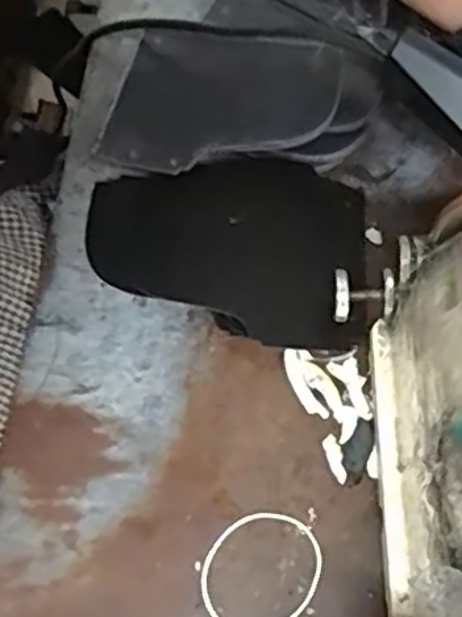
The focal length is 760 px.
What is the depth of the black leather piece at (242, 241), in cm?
39.2
